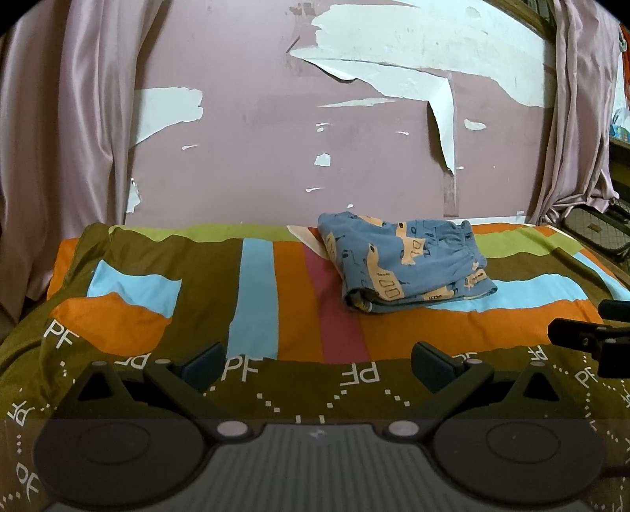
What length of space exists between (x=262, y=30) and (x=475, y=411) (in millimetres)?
507

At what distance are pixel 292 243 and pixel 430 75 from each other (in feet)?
1.332

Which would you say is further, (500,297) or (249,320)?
(500,297)

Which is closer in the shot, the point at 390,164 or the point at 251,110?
the point at 251,110

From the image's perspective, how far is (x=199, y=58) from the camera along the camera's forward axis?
13.08 inches

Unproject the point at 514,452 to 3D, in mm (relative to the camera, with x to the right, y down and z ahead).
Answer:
(40, 37, 42)

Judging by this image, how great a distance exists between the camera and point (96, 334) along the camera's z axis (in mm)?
222

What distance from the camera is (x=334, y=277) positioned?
1.144ft

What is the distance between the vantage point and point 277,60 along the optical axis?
36.7cm

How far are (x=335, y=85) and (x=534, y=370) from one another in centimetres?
47.4

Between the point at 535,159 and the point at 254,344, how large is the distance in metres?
0.788

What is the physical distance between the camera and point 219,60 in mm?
344

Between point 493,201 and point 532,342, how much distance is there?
1.498 ft

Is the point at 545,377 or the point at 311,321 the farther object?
the point at 311,321

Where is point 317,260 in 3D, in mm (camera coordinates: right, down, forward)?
(-3, -13, 377)

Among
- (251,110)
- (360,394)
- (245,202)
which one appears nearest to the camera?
(360,394)

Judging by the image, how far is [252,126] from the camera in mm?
411

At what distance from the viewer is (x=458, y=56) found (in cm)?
41.6

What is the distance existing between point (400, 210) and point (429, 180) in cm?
8.6

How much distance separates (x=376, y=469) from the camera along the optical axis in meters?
0.045

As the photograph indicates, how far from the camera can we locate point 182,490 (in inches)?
1.42

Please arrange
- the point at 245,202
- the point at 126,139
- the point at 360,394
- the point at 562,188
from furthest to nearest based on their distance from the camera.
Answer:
the point at 562,188
the point at 245,202
the point at 126,139
the point at 360,394

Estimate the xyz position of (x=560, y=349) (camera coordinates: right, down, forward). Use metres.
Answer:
(0.276, 0.090, 0.242)
